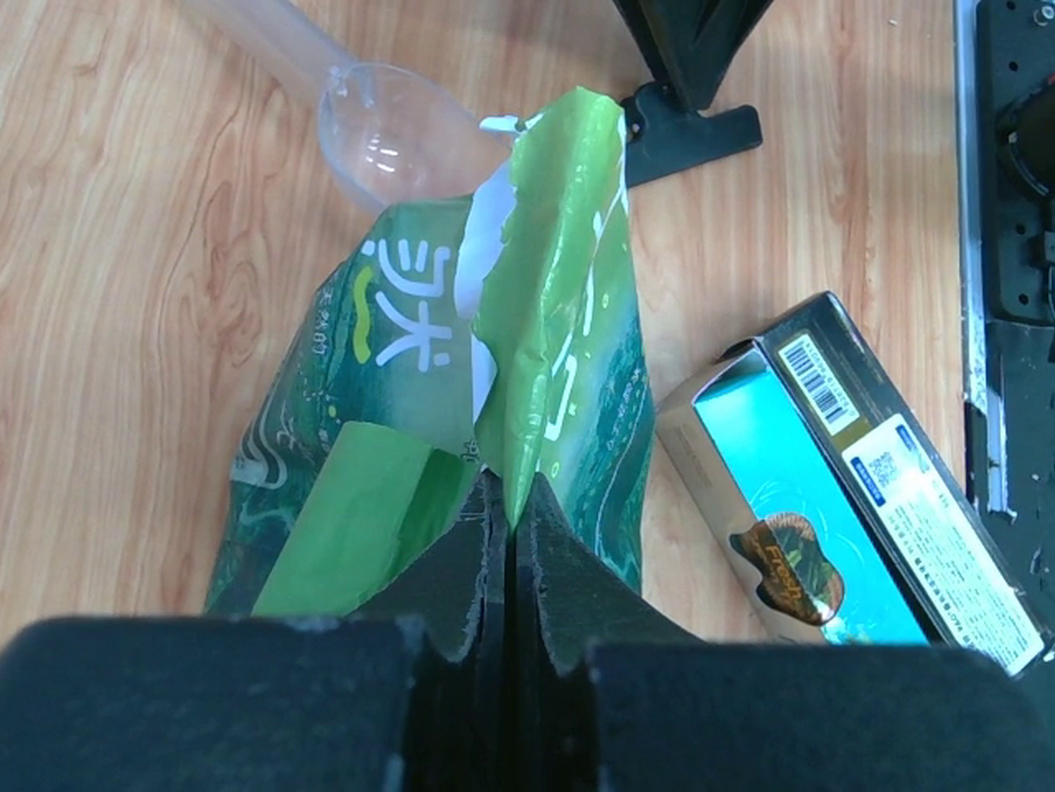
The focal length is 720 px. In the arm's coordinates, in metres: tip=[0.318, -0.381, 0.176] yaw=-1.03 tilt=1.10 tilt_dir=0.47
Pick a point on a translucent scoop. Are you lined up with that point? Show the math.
Translucent scoop: pixel (409, 149)
Spot straight below the gripper: (454, 520)
Error right in the image ≈ -0.026 m
Error up in the image ≈ 0.165 m
Image right, in the arm's axes = (cos(yaw), sin(yaw)) = (cos(-1.03), sin(-1.03)) = (0.515, -0.857)
Image up, in the arm's axes = (-sin(yaw), cos(yaw)) = (0.857, 0.515)
Move = error right × image right + error up × image up = -0.026 × (0.515, -0.857) + 0.165 × (0.857, 0.515) = (0.128, 0.107) m
Goal = tip + move = (0.318, -0.381) + (0.128, 0.107) = (0.446, -0.274) m
Distance to move = √(0.128² + 0.107²) = 0.167 m
Lined up (within 0.02 m)? 0.167 ≥ 0.02, so no
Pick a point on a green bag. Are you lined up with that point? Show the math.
Green bag: pixel (526, 256)
Spot straight below the gripper: (454, 520)
Error right in the image ≈ -0.001 m
Error up in the image ≈ 0.040 m
Image right, in the arm's axes = (cos(yaw), sin(yaw)) = (cos(-1.03), sin(-1.03)) = (0.515, -0.857)
Image up, in the arm's axes = (-sin(yaw), cos(yaw)) = (0.857, 0.515)
Move = error right × image right + error up × image up = -0.001 × (0.515, -0.857) + 0.040 × (0.857, 0.515) = (0.034, 0.021) m
Goal = tip + move = (0.318, -0.381) + (0.034, 0.021) = (0.352, -0.360) m
Distance to move = √(0.034² + 0.021²) = 0.040 m
Lined up (within 0.02 m)? 0.040 ≥ 0.02, so no
